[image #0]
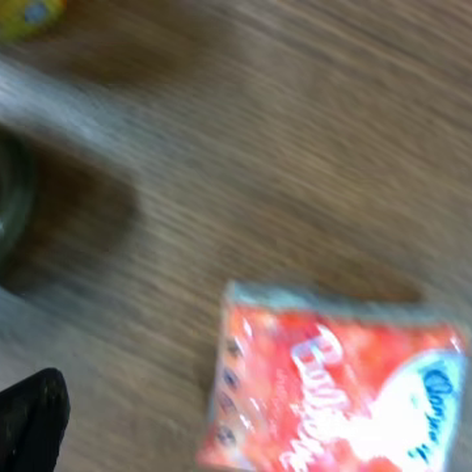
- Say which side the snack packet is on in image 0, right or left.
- Right
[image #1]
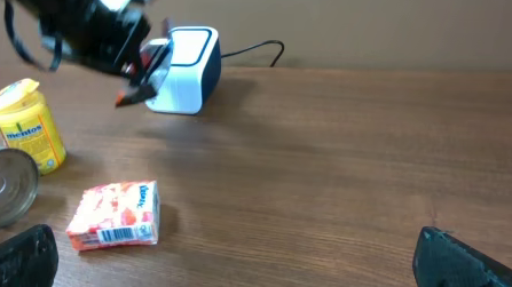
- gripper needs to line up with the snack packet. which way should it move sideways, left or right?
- Left
